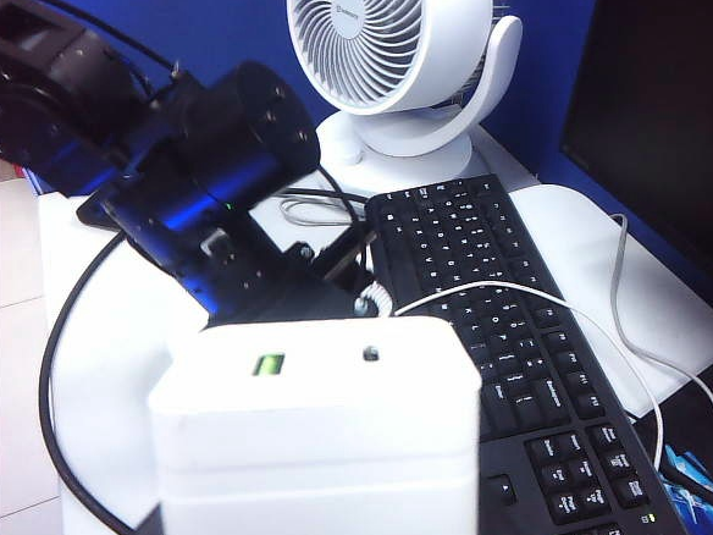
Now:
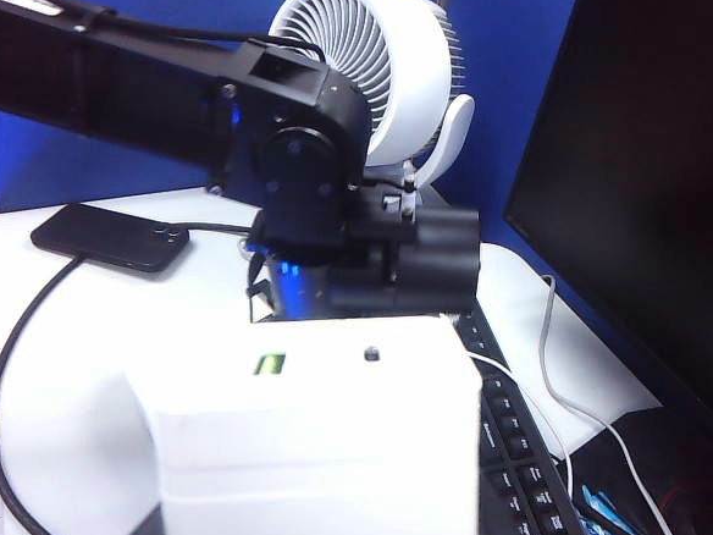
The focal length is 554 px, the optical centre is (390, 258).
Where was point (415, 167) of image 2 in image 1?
[460, 107]
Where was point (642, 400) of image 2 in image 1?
out of view
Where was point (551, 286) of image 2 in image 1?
[622, 226]
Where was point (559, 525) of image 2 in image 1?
[639, 491]
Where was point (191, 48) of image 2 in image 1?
moved
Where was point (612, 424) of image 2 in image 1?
[698, 375]
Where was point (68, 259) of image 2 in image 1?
[114, 233]
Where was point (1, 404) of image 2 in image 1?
[55, 380]
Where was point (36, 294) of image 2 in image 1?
[85, 270]
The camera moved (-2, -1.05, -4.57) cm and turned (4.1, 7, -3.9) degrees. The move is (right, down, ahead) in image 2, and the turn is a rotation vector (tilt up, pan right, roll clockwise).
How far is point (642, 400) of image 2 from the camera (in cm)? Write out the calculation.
Match in image 1: out of view, so can't triangulate
Depth by eye: about 57.1 cm
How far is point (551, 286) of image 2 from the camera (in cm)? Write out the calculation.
Match in image 1: (622, 226)
Lens distortion: small
Without the rotation = (622, 226) rotated by (-4.1, -7, 3.9) degrees = (546, 279)
Parallax in y = 279 - 286 = -7 px, too small to triangulate
Depth by eye: about 67.9 cm
